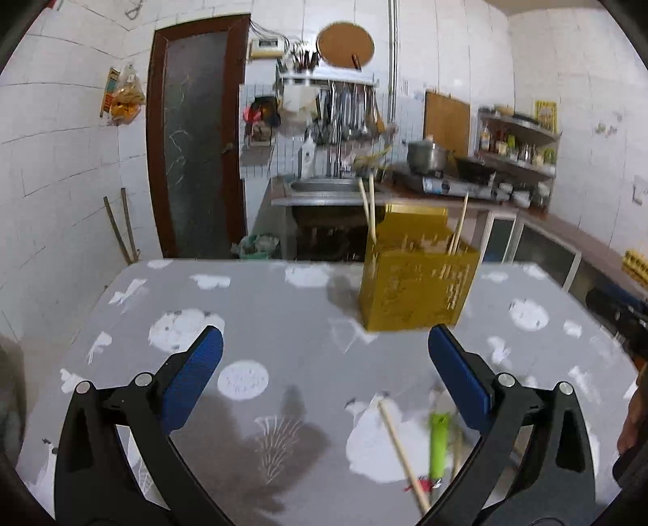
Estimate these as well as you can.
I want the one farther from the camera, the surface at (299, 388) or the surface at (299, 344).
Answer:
The surface at (299, 344)
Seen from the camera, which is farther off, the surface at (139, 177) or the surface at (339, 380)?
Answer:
The surface at (139, 177)
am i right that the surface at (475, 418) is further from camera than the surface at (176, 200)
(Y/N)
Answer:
N
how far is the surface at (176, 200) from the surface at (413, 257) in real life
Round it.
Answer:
1.60 m
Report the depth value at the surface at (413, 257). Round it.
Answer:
0.29 m
